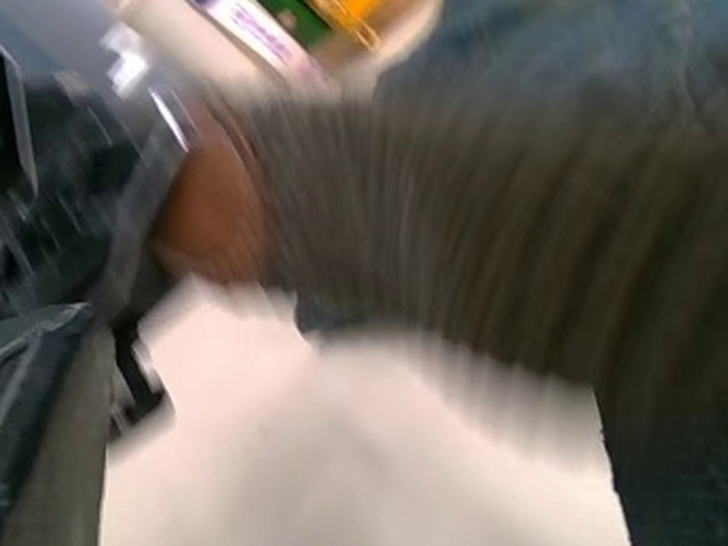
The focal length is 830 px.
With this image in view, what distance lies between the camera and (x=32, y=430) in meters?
0.063

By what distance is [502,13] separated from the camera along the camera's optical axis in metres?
0.454

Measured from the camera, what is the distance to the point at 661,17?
326 millimetres

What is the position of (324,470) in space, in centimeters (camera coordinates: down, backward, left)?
(8.2, -34.4, 1.7)

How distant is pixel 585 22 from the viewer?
38.1 centimetres

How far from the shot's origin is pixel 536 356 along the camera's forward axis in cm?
7.7

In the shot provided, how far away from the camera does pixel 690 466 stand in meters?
0.073

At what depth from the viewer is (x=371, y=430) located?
335 millimetres

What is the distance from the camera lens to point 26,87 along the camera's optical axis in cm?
21.3

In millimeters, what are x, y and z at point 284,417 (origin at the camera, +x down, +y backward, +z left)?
(72, -413, 40)

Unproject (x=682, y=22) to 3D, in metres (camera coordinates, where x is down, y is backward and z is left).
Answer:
(-0.090, -0.310, -0.114)

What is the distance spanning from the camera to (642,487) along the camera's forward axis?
0.080 metres
